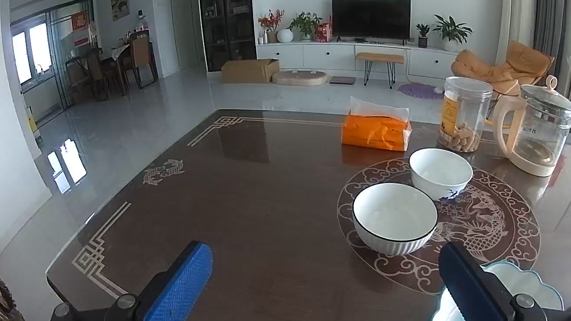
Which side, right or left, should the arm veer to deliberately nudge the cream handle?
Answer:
right
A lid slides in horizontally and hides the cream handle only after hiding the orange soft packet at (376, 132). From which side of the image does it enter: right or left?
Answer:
left
